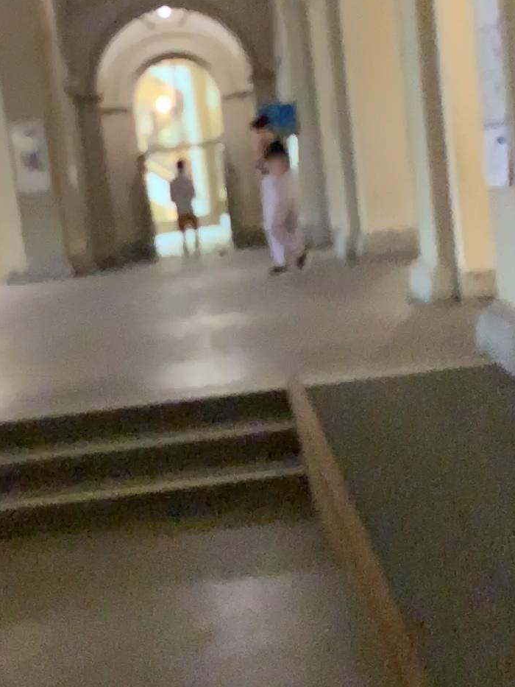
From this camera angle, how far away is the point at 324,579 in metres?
4.18

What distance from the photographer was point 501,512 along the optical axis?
3979 mm

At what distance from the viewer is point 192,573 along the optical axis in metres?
4.37

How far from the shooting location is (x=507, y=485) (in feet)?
13.8
